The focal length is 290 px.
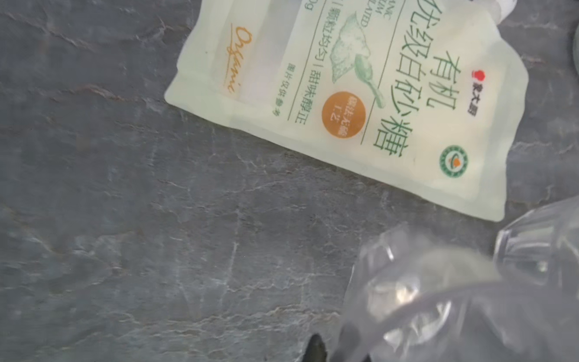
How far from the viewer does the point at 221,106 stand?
179mm

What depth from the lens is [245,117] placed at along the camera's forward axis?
0.581 feet

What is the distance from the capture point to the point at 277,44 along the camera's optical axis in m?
0.18

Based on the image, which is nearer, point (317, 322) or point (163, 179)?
point (317, 322)

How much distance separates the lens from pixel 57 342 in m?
0.17

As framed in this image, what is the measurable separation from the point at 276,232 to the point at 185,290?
0.185 ft

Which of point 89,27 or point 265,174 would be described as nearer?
point 265,174

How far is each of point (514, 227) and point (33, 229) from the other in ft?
0.91

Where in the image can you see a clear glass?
[463,357]

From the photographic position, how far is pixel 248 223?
0.571 feet

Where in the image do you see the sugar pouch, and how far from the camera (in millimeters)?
(346, 68), 168 millimeters

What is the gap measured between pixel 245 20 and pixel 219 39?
1.9 centimetres

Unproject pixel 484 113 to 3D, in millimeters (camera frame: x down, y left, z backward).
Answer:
(-38, -118, -159)

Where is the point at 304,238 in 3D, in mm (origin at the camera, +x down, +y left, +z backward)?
(31, -10, -169)

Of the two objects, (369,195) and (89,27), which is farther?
(89,27)

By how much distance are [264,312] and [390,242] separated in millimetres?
79

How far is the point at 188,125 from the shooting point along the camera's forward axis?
189mm

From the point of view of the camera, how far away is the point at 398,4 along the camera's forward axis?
175 millimetres

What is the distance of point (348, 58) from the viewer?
6.62 inches
